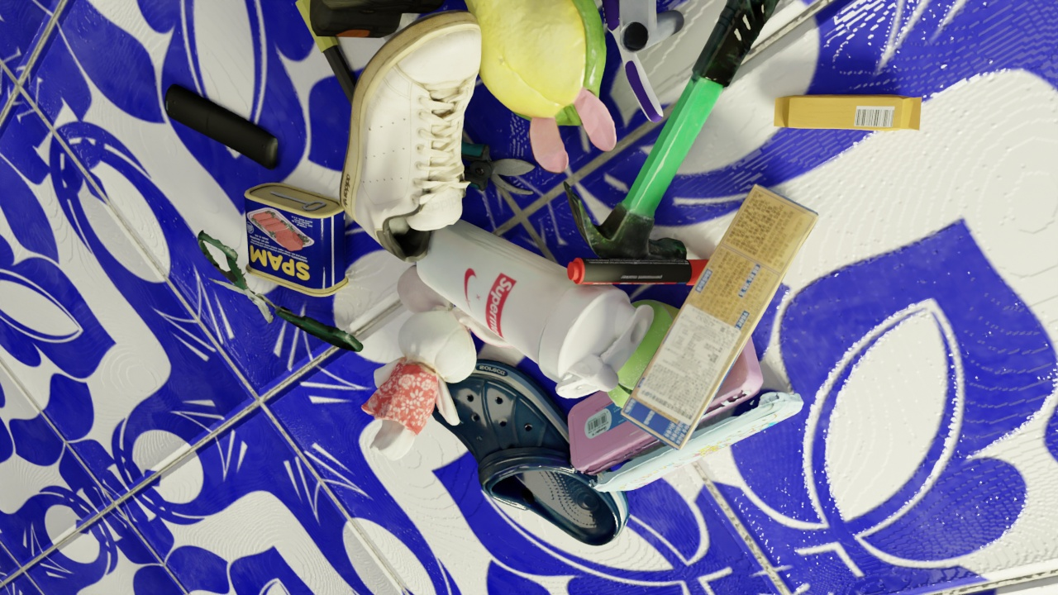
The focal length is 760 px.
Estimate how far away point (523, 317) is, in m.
0.624
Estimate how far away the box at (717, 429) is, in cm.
71.0
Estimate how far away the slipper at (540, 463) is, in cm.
78.0
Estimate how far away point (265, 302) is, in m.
0.832
